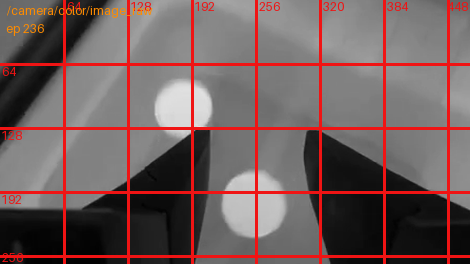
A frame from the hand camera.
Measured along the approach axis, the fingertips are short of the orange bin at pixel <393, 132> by 95 mm.
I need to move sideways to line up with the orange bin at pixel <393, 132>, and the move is 94 mm right.
